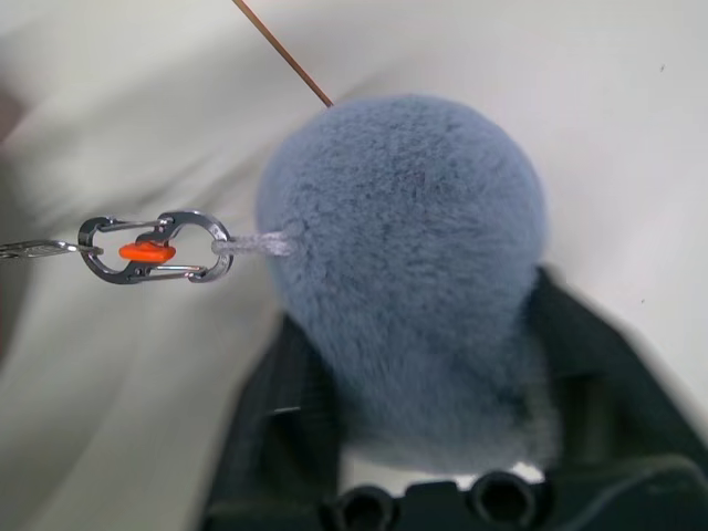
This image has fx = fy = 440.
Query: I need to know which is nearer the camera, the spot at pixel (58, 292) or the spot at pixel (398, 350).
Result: the spot at pixel (398, 350)
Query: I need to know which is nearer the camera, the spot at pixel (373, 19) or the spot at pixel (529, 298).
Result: the spot at pixel (529, 298)
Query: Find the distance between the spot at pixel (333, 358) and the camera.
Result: 3.1 in
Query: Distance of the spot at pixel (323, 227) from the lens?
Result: 3.1 in
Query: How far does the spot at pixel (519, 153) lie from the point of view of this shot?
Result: 3.4 in
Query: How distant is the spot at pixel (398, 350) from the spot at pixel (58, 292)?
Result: 3.1 in
